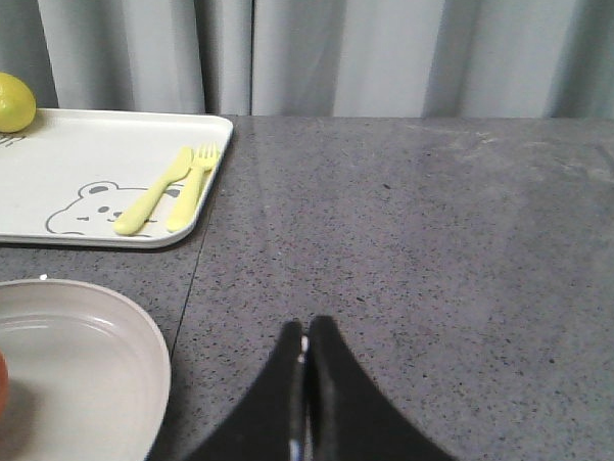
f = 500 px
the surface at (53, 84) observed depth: 0.669 m.
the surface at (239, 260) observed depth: 0.402 m.
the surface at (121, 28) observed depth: 0.629 m.
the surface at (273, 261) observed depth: 0.403 m.
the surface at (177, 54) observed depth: 0.623 m.
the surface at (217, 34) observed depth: 0.628 m.
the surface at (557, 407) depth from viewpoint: 0.296 m.
